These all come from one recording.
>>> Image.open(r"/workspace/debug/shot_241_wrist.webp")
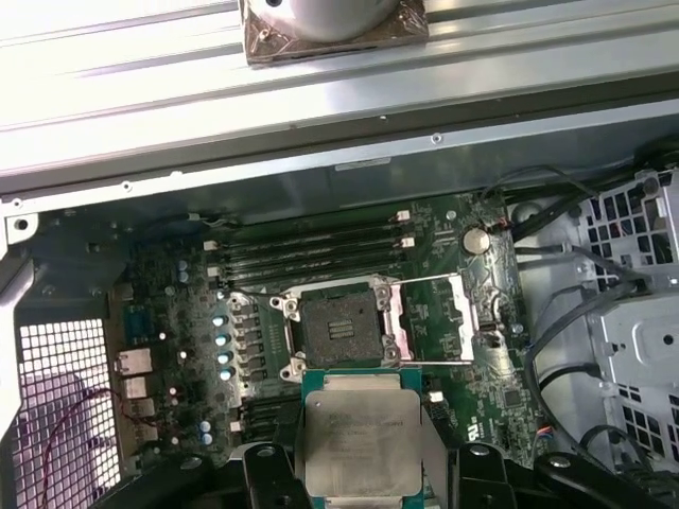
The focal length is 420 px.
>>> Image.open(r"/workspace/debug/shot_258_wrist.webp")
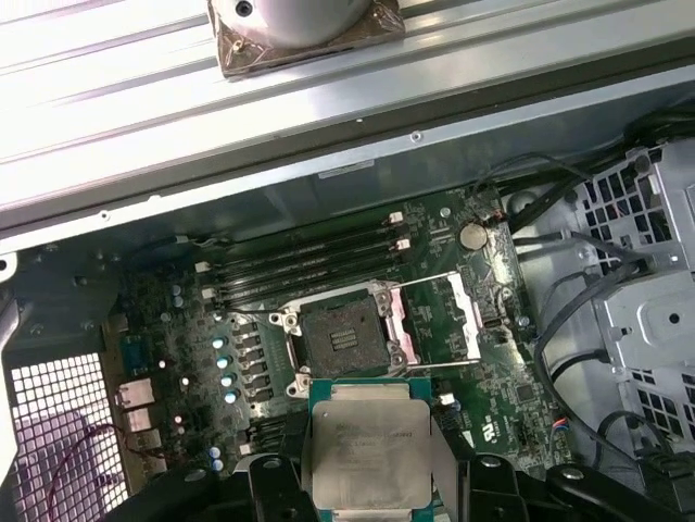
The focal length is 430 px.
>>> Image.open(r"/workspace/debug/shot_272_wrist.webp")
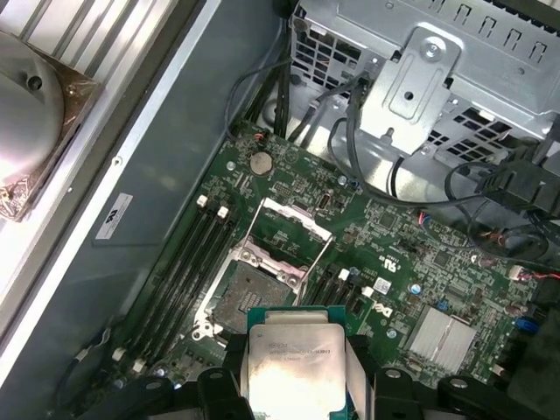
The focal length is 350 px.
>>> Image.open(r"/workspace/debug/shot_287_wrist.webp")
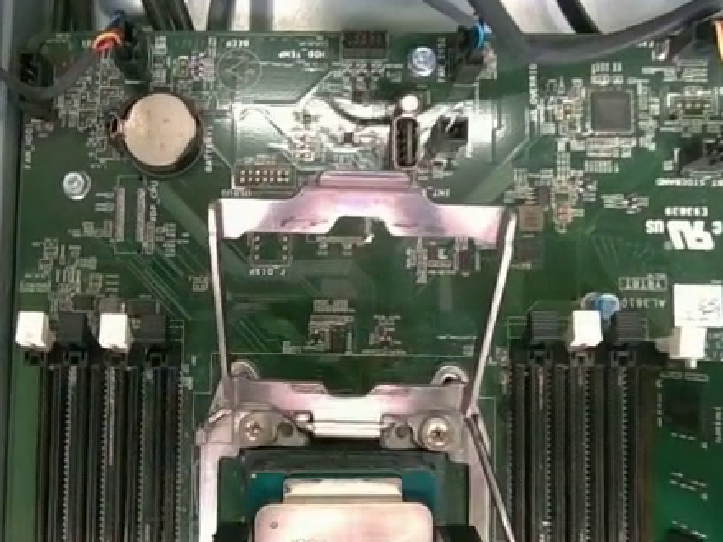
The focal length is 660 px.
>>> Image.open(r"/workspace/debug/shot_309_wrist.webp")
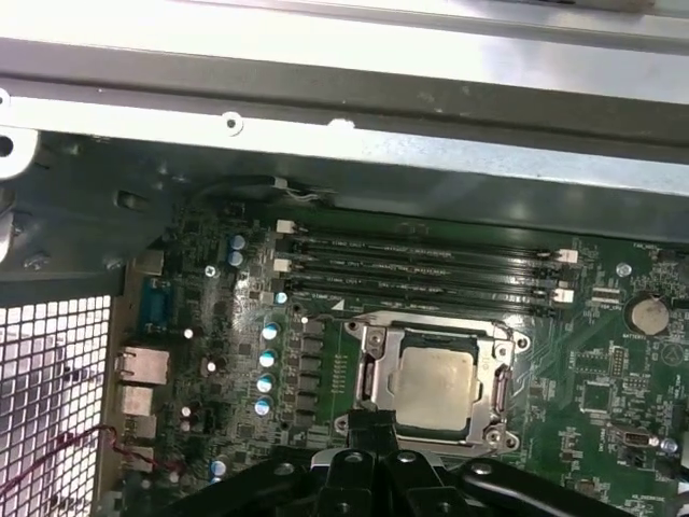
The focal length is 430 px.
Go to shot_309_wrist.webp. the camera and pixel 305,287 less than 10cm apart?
No.
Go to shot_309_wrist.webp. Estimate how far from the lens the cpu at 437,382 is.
~22.8cm.
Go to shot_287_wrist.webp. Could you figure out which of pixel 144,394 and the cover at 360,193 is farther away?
Pixel 144,394.
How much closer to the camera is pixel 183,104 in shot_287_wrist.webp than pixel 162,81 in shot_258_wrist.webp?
19.6cm.
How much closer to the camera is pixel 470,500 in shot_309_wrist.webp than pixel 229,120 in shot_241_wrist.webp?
25.7cm.
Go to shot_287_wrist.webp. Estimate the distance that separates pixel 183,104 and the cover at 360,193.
~7.2cm.
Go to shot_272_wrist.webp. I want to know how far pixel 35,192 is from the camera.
~33.8cm.
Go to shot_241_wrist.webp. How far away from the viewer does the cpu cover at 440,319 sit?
~32.4cm.
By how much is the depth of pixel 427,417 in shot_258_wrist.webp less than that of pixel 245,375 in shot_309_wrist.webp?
8.2cm.
